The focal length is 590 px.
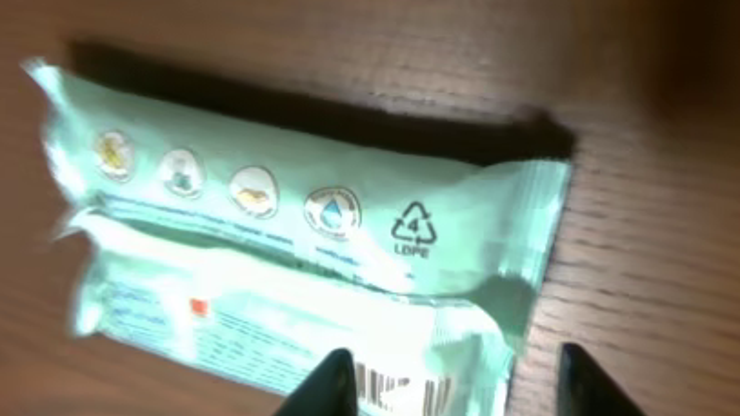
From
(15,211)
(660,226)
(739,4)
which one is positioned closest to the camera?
(739,4)

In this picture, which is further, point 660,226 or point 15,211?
point 15,211

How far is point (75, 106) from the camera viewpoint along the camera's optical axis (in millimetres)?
157

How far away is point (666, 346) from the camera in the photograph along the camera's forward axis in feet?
0.45

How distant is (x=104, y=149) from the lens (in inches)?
6.00

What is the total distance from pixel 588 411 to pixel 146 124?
0.12 m

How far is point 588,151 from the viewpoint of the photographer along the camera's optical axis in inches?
4.92

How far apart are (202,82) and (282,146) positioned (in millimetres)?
36

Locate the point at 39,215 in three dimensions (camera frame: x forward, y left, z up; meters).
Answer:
(0.209, 0.107, -0.002)

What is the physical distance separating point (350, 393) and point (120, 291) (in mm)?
110

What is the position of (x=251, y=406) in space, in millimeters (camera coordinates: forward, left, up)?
(210, 39, -67)

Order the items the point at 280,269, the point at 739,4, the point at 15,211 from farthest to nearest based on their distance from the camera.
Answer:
the point at 15,211 > the point at 280,269 > the point at 739,4

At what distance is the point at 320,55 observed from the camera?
0.14 m

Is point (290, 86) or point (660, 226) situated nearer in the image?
point (660, 226)

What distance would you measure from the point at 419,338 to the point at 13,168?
146 millimetres

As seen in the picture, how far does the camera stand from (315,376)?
0.289ft

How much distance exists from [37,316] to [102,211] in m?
0.10

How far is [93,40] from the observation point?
0.548 ft

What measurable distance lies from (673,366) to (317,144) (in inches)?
4.04

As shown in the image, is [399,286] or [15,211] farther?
[15,211]

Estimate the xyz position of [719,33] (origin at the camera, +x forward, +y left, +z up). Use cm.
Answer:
(10.5, -6.7, 3.4)

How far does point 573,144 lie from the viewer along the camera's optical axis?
0.412 ft

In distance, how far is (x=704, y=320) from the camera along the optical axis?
0.429ft
